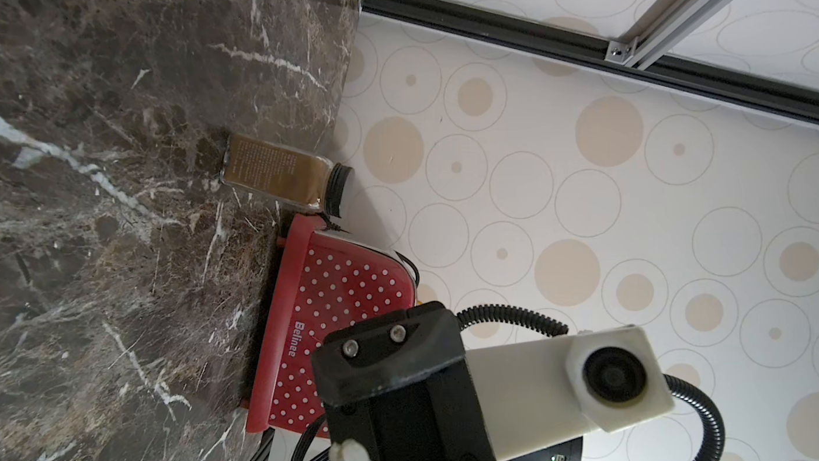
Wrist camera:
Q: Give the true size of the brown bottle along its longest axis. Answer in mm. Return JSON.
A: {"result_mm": 102}
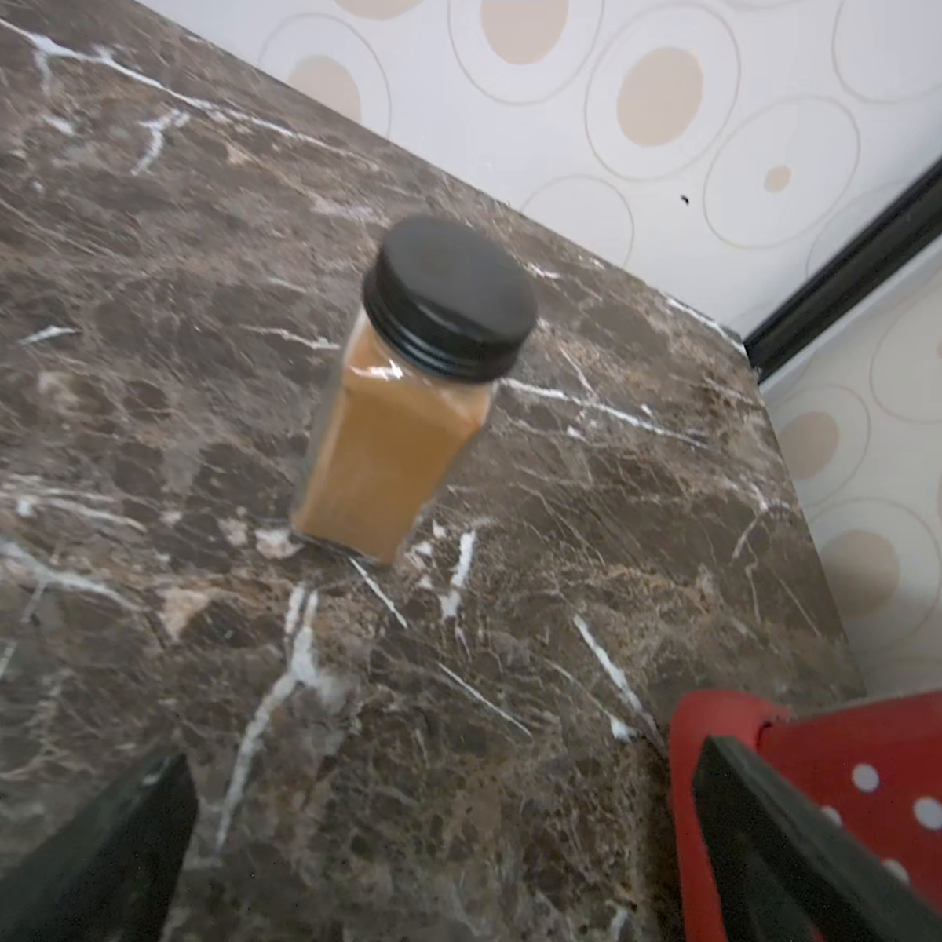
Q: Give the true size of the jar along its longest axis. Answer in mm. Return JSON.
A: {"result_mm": 104}
